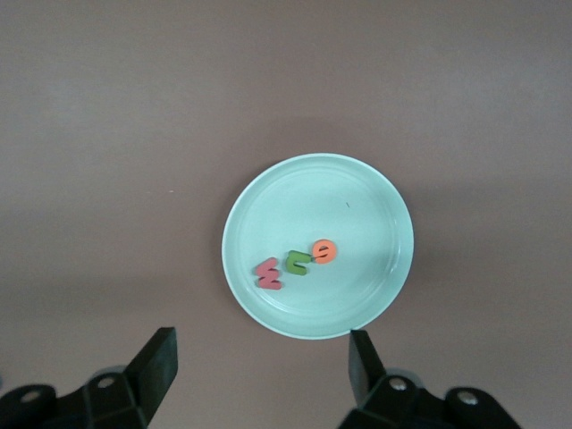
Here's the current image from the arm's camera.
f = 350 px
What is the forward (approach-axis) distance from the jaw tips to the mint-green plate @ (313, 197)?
0.207 metres

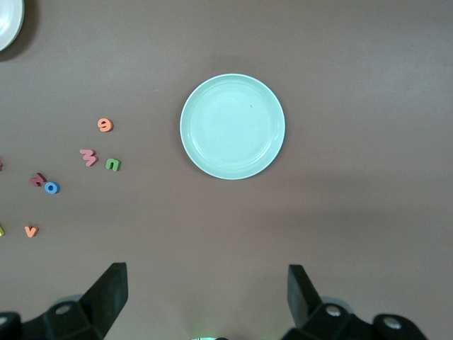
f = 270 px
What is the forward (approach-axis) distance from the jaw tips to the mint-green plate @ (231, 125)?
0.389 metres

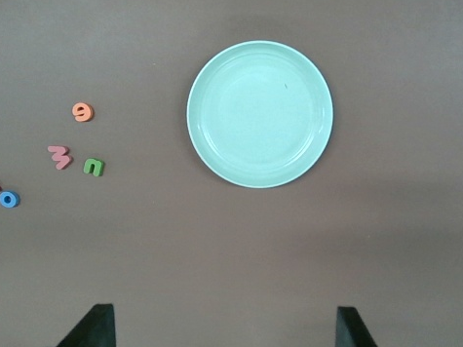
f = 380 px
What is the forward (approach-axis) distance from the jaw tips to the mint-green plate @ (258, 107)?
0.383 metres

